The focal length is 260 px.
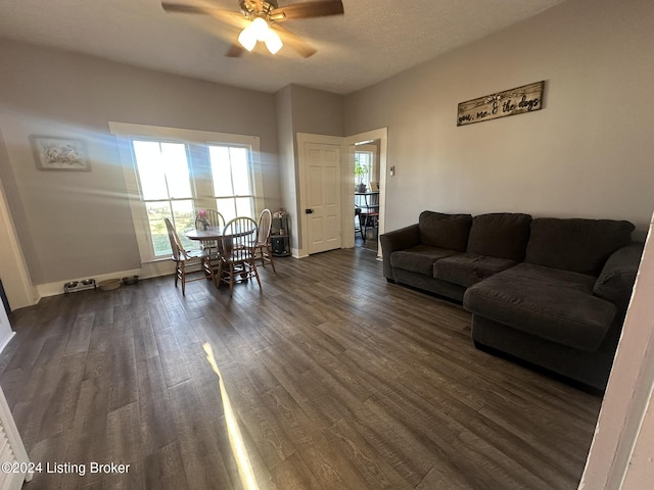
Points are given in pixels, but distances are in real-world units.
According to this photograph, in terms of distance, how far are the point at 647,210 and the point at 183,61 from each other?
16.5 ft

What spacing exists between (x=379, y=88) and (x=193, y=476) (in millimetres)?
4826

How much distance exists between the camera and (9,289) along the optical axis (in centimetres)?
286

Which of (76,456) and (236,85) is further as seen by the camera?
(236,85)

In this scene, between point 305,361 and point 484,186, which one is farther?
point 484,186

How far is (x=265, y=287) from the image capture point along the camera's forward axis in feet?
11.2

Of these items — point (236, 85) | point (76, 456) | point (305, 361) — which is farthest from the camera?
point (236, 85)

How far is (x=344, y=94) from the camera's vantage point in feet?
15.5

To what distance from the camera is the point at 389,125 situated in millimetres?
4051

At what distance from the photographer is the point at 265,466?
126cm

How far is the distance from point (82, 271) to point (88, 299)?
1.76 feet

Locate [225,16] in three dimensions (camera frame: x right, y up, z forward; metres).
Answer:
(-0.90, 2.01, 2.29)

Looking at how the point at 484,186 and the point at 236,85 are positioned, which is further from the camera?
the point at 236,85

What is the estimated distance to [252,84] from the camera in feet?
13.4

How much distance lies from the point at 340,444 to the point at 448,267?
6.33ft

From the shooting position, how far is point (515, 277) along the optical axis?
2146mm

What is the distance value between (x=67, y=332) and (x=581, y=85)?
523 centimetres

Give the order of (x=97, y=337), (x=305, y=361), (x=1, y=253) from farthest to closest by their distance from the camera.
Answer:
(x=1, y=253), (x=97, y=337), (x=305, y=361)

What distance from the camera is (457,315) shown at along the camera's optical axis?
2545 mm

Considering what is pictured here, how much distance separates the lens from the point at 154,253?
389cm

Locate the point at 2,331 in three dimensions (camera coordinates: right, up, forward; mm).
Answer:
(-2830, -753, 2266)

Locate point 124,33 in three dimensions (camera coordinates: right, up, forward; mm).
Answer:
(-2079, 2174, 2662)

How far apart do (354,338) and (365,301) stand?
0.73 m
